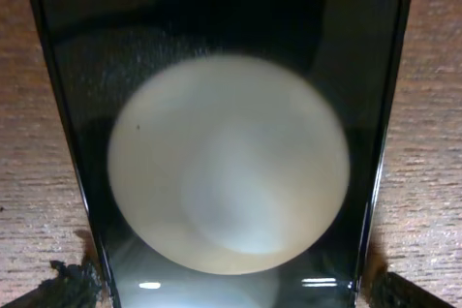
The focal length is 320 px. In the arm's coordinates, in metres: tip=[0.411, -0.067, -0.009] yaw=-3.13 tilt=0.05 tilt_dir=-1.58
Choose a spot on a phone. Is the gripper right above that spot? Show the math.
Phone: pixel (112, 40)
Spot straight below the gripper: (238, 286)
Gap right in the picture ~ -0.028 m
Gap up in the picture ~ 0.068 m
Picture right, in the arm's axes = (cos(yaw), sin(yaw)) = (cos(-3.13), sin(-3.13)) = (-1.000, -0.012)
Picture up, in the arm's axes = (-sin(yaw), cos(yaw)) = (0.012, -1.000)
Move = gap right * picture right + gap up * picture up = -0.028 * (-1.000, -0.012) + 0.068 * (0.012, -1.000) = (0.029, -0.068) m
Goal = tip + move = (0.411, -0.067) + (0.029, -0.068) = (0.440, -0.135) m
Distance to move = sqrt(0.029**2 + (-0.068)**2) = 0.074 m
Lined up (within 0.02 m)? 0.074 >= 0.02, so no
